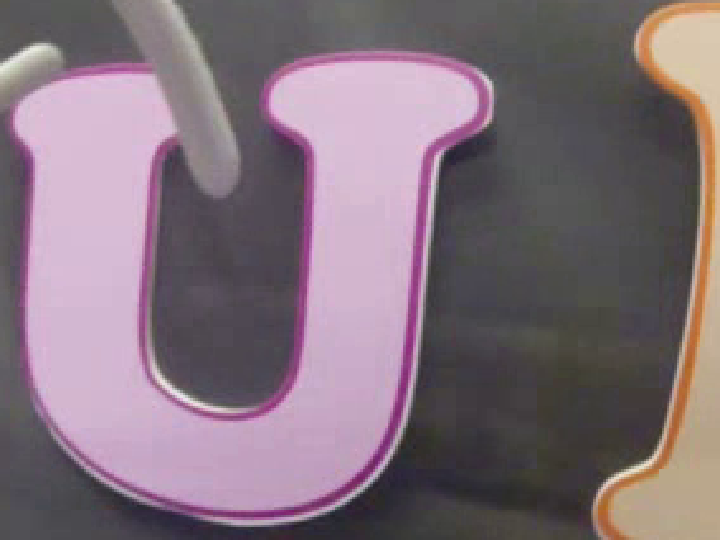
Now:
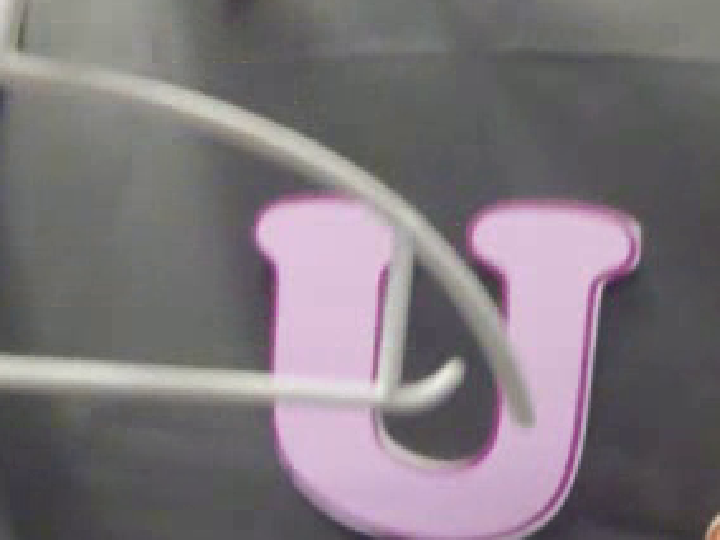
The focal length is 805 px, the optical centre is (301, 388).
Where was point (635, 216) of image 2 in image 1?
[484, 68]
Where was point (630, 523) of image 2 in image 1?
[484, 490]
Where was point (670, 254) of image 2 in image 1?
[535, 119]
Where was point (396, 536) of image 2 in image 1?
[179, 505]
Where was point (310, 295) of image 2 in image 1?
[71, 187]
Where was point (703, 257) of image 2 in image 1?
[581, 123]
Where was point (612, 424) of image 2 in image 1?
[457, 350]
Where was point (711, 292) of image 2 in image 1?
[592, 170]
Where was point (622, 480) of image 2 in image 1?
[473, 430]
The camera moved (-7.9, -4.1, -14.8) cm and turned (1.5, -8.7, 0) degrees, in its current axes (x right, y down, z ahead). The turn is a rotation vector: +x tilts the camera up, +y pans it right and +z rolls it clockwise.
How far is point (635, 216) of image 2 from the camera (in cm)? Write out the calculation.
Same point in image 1: (484, 68)
Lens distortion: too large to triangulate
Depth ≈ 51.2 cm
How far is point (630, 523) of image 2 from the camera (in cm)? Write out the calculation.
Same point in image 1: (484, 490)
Lens distortion: too large to triangulate
Depth ≈ 52.1 cm
